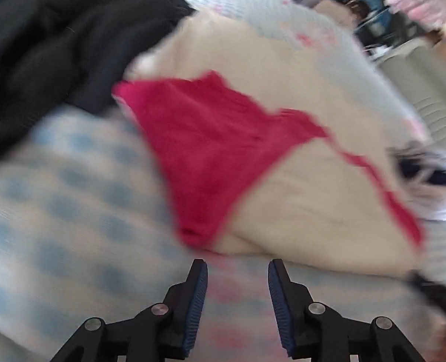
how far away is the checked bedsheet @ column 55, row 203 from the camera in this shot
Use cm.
10.0
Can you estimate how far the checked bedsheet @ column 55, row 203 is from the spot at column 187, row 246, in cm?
8.3
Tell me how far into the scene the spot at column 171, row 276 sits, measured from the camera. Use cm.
11.5
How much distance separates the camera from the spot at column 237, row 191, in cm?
15.9
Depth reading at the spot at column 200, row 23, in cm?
33.3
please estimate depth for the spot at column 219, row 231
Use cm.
14.3
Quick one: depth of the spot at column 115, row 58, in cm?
14.4
